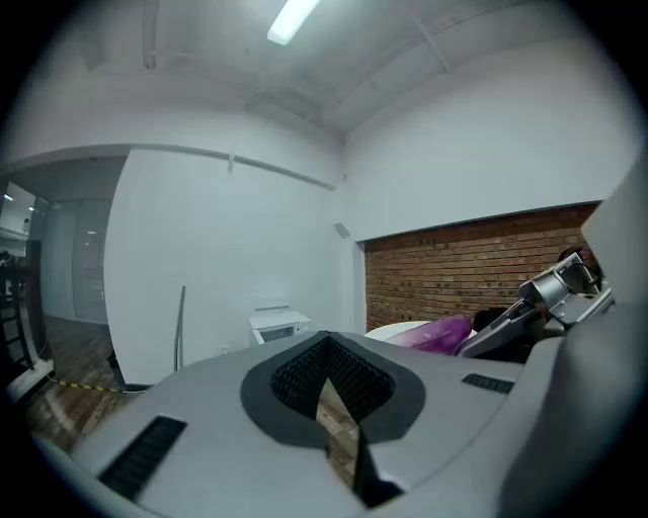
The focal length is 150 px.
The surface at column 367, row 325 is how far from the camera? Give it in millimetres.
1840 millimetres.
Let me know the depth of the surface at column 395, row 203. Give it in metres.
1.411 metres.
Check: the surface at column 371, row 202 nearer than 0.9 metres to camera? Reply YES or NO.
NO.
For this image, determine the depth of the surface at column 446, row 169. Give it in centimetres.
100.1 centimetres.
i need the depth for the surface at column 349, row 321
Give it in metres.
1.801 metres.
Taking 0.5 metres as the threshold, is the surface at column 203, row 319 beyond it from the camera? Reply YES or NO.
YES.
